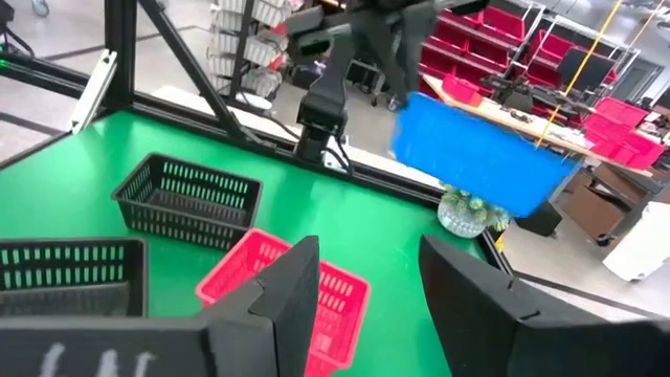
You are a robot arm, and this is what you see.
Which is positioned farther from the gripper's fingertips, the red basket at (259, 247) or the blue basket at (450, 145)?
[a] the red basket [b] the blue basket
[a] the red basket
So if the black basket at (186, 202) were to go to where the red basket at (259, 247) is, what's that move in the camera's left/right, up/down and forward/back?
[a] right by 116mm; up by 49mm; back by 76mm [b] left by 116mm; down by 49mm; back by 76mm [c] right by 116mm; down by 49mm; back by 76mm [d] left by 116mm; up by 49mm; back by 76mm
[c] right by 116mm; down by 49mm; back by 76mm
